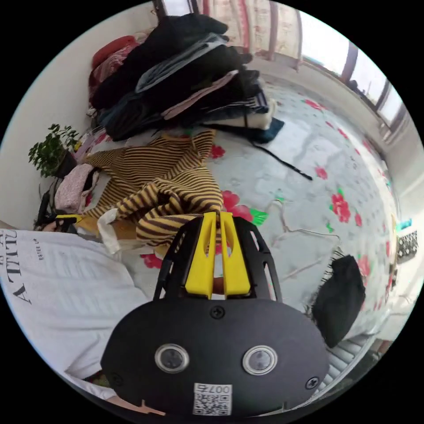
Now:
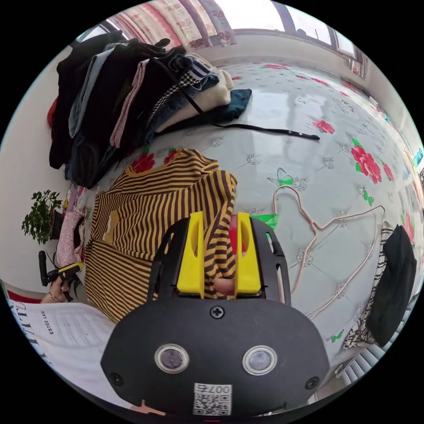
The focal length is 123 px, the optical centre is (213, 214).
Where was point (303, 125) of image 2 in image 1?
[306, 166]
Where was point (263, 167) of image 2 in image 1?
[269, 183]
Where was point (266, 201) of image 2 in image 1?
[263, 204]
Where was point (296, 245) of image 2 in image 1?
[272, 234]
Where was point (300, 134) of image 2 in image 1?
[301, 172]
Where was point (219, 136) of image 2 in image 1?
[250, 151]
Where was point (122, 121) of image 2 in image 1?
[186, 104]
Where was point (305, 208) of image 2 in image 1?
[284, 217]
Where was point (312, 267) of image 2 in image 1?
[279, 250]
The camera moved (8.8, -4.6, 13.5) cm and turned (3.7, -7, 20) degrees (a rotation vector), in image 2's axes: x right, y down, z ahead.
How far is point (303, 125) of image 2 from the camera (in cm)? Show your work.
In image 1: (306, 166)
Lens distortion: too large to triangulate
Depth by eye ≈ 24.3 cm
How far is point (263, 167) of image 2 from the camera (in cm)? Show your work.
In image 1: (269, 183)
Lens distortion: too large to triangulate
Depth by eye ≈ 24.4 cm
